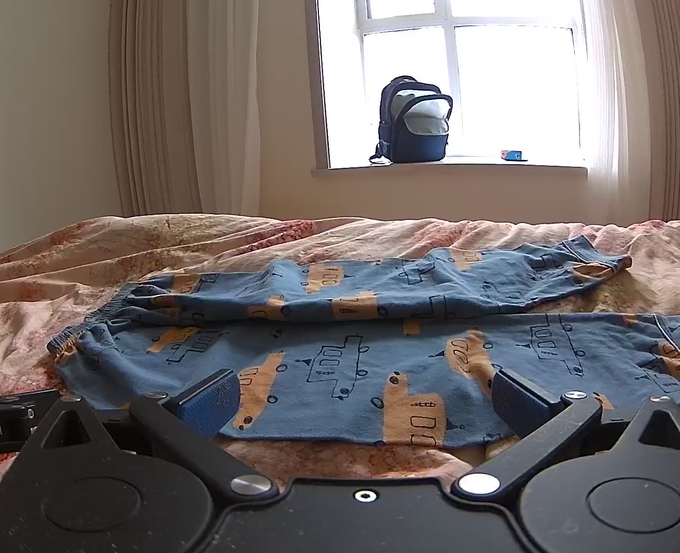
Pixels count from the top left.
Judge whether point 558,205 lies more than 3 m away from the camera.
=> no
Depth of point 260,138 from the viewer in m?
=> It's about 1.9 m away.
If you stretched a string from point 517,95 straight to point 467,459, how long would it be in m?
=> My estimate is 2.3 m.
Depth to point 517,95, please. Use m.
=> It's about 2.0 m away.
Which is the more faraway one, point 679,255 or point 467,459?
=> I'd go with point 679,255.
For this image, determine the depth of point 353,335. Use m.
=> 0.4 m from the camera.
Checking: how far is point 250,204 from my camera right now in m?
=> It's roughly 1.9 m from the lens.
